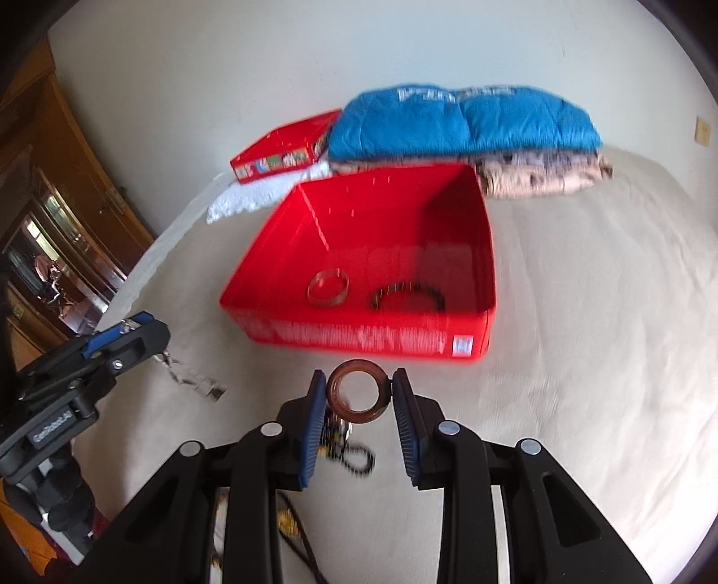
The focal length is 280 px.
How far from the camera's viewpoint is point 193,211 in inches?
25.97

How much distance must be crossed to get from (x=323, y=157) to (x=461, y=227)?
31.9 cm

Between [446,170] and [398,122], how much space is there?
0.147 m

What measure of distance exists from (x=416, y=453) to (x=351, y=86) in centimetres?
75.2

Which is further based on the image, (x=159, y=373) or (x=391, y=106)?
(x=391, y=106)

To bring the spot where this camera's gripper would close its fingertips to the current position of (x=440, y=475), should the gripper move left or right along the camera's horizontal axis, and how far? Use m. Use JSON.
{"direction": "right", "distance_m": 0.022}

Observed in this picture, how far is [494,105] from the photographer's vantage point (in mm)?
302

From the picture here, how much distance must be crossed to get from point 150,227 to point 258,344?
156.7 cm

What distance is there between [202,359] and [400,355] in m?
0.245

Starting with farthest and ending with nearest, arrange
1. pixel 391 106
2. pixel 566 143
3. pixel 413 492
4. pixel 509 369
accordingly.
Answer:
pixel 391 106 > pixel 566 143 > pixel 509 369 > pixel 413 492

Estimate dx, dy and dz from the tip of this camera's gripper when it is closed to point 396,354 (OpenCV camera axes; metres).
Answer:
(0.030, 0.004, 0.100)

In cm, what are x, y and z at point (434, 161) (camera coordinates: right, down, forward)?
(12.2, -23.2, 38.9)

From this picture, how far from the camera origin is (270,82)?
0.547 m

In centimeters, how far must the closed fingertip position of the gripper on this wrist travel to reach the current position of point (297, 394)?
13.6

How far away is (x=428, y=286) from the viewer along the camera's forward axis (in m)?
0.276

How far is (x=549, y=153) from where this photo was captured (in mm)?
302

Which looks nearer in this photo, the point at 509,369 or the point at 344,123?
the point at 509,369

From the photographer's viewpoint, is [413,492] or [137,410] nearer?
[413,492]

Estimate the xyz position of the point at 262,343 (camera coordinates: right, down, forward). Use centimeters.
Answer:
(-10.6, 4.1, 29.0)

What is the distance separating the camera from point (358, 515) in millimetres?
165

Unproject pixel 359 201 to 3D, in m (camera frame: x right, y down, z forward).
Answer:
(0.001, -0.149, 0.377)

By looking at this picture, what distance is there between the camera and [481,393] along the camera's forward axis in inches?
7.80

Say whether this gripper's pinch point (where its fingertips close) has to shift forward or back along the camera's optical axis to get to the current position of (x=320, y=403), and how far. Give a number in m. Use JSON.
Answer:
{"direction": "back", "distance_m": 0.029}

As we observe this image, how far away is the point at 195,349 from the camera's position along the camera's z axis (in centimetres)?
31.6

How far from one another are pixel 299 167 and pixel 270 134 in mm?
290

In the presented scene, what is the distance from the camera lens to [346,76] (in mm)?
510

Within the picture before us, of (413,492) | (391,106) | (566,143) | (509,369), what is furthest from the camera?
(391,106)
